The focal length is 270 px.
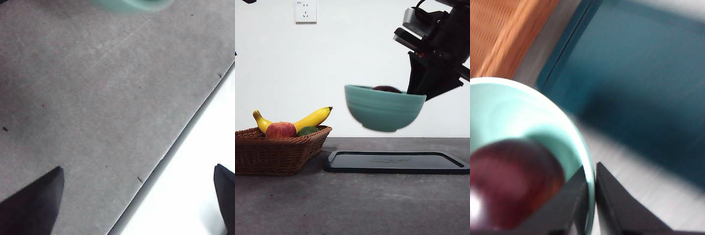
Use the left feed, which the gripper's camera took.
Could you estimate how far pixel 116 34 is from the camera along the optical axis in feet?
1.160

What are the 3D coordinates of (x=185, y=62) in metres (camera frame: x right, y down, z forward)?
(0.101, -0.083, 0.396)

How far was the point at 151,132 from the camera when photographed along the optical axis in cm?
34.8

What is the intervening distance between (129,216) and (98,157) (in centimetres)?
7.7

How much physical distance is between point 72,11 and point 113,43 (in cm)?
6.2

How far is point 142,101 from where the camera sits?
0.351 meters

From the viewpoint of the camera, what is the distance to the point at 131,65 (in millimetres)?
354

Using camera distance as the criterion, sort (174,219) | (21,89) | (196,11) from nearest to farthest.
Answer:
(21,89) < (174,219) < (196,11)

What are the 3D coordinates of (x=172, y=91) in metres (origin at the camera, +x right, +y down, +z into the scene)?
(0.078, -0.037, 0.375)

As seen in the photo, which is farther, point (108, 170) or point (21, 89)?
point (108, 170)

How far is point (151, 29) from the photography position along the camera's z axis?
381mm

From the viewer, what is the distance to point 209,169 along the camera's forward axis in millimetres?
375

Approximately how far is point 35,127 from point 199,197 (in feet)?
0.745

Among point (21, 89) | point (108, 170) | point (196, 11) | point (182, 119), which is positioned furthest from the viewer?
point (196, 11)

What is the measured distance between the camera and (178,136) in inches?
14.52

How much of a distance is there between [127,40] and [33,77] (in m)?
0.133

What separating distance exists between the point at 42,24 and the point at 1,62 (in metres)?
0.065

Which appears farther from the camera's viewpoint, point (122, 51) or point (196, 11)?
point (196, 11)

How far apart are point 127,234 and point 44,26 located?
25.2cm

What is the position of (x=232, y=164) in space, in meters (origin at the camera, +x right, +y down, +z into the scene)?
(0.172, 0.071, 0.395)

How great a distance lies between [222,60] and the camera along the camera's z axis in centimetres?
43.2

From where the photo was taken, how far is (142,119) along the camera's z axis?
13.63 inches

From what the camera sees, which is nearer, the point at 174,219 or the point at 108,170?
the point at 108,170
